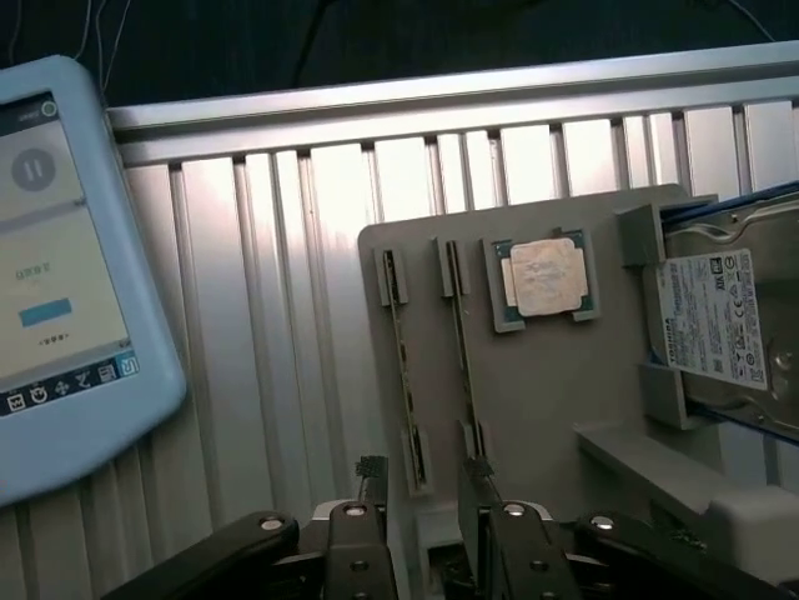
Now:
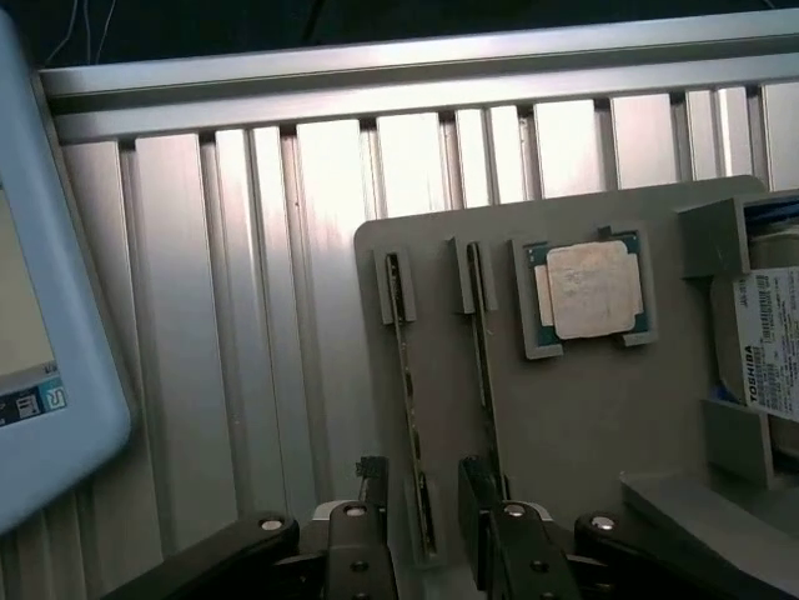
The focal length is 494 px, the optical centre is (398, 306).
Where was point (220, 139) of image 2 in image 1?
[249, 161]
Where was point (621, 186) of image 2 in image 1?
[572, 194]
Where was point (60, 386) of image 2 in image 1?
[132, 357]
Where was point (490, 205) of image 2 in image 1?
[465, 211]
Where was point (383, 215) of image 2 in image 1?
[381, 220]
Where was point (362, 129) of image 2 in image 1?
[363, 150]
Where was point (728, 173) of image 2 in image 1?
[658, 181]
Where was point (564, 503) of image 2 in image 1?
[529, 448]
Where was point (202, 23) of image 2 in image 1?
[207, 37]
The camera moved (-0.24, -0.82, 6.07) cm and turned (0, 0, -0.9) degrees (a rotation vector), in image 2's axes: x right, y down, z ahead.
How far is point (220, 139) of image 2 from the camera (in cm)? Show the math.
Same point in image 1: (249, 161)
Lens distortion: small
Corrected for the turn = (249, 161) rotated by (0, 0, 0.9) degrees = (251, 159)
Shift in x = 251 - 220 = 31 px
Pixels from centre = 251 - 398 = -147 px
Depth = (focal length * move right - pixels from centre * move ahead) / shift = (494 * (-0.24) - (-147) * 6.07) / 31 = (-118.56 - (-892.29)) / 31 = 773.73 / 31 = 25.0 cm
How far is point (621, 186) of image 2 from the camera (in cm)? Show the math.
Same point in image 1: (572, 194)
Lens distortion: small
Corrected for the turn = (572, 194) rotated by (0, 0, 0.9) degrees = (574, 197)
Shift in x = 574 - 621 = -47 px
Pixels from centre = 574 - 398 = 176 px
Depth = (focal length * move right - pixels from centre * move ahead) / shift = (494 * (-0.24) - 176 * 6.07) / (-47) = (-118.56 - 1068.32) / (-47) = -1186.88 / (-47) = 25.3 cm
